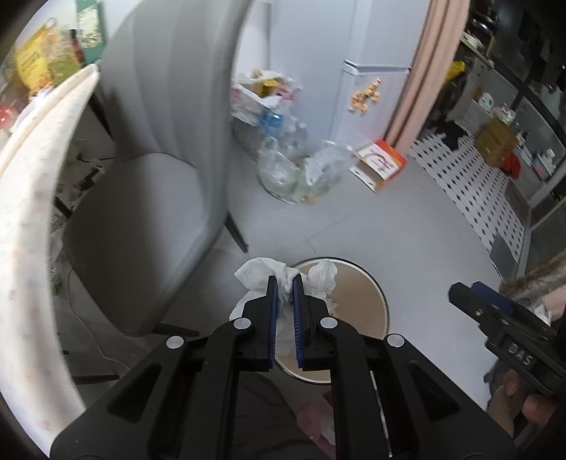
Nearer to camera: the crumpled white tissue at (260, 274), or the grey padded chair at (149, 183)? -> the crumpled white tissue
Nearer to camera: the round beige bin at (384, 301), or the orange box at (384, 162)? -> the round beige bin
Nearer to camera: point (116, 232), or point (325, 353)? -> point (325, 353)
